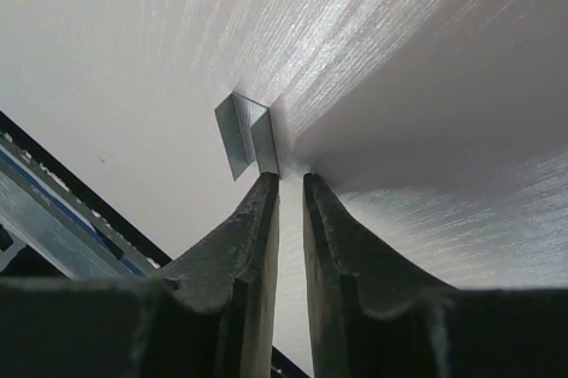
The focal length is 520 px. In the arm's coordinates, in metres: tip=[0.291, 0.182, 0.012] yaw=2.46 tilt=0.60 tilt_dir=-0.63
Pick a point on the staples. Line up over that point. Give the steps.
Staples: pixel (247, 135)
Where the gripper would land: (298, 174)
Gap right in the image ≈ -0.019 m
Gap up in the image ≈ 0.004 m
Image right, in the arm's axes = (cos(yaw), sin(yaw)) = (cos(2.46), sin(2.46)) = (-0.777, 0.630)
Image up, in the arm's axes = (-sin(yaw), cos(yaw)) = (-0.630, -0.777)
Move = gap right × image right + gap up × image up = -0.019 × (-0.777, 0.630) + 0.004 × (-0.630, -0.777) = (0.012, -0.015) m
Goal = tip + move = (0.291, 0.182) + (0.012, -0.015) = (0.303, 0.167) m
Distance to move = √(0.012² + (-0.015)²) = 0.019 m
Already lined up (within 0.02 m)? 0.019 < 0.02, so yes
